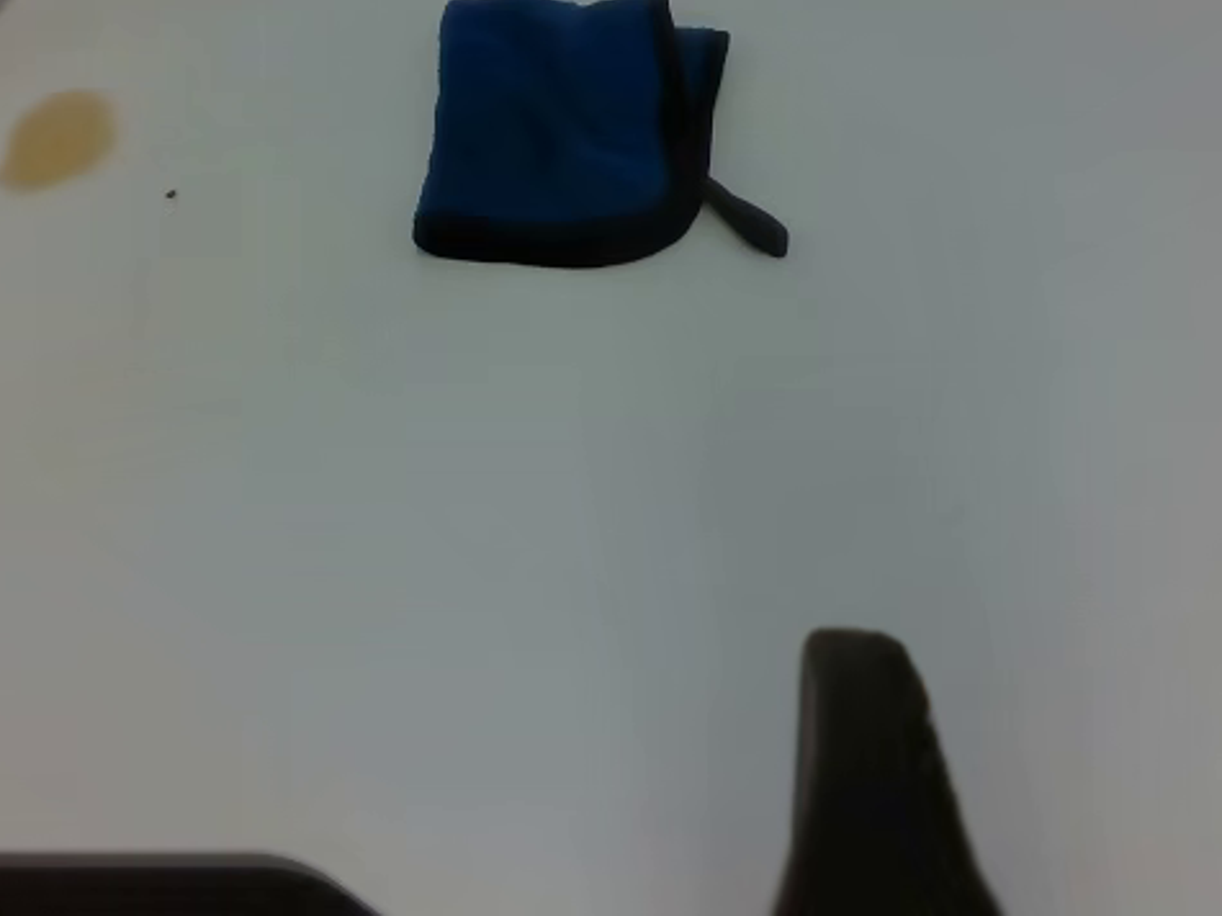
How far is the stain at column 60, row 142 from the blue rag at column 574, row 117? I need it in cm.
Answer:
Somewhere around 20.3 cm.
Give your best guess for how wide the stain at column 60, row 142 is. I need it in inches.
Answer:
Best guess: 1.8 in.
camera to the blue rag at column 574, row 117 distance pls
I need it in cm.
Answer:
I'd estimate 59.1 cm.
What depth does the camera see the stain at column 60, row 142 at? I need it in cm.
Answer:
Somewhere near 61.5 cm.
